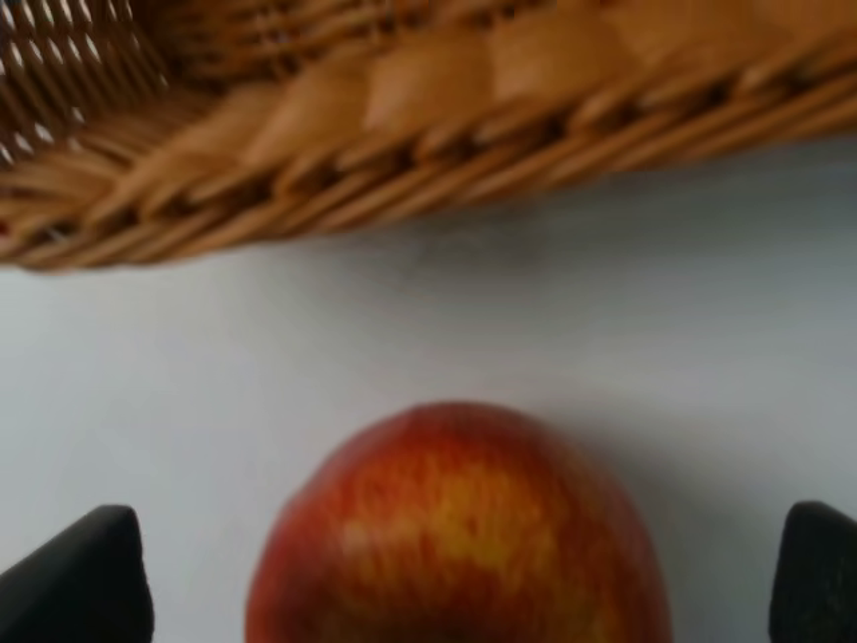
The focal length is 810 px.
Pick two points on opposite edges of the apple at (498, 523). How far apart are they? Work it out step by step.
Physical size ≈ 6.5 cm
Edges: (276, 523), (640, 523)
Apparent size = 640 - 276 = 364 px
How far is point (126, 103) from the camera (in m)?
0.189
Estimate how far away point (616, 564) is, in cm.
13.3
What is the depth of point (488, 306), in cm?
20.7
